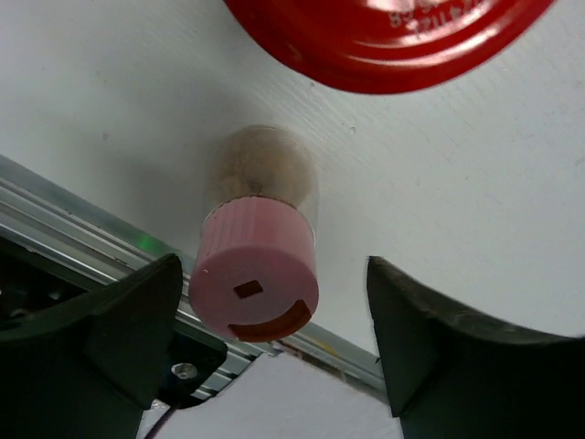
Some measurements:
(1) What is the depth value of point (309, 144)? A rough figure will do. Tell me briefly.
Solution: About 21 centimetres.
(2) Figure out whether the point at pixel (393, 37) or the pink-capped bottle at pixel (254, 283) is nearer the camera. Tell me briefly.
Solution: The point at pixel (393, 37) sits closer.
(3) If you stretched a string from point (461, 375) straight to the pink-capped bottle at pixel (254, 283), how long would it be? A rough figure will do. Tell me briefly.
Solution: roughly 7 centimetres
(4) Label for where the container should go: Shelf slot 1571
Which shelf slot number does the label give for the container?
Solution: The label gives shelf slot 1571.
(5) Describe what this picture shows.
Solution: A small clear container with a pink cap and brownish contents sits on a white surface between two dark gripper fingers, with a shiny red rounded object above it and a metal rail running along the lower left.
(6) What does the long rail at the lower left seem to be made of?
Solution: Silvery metal, possibly aluminium
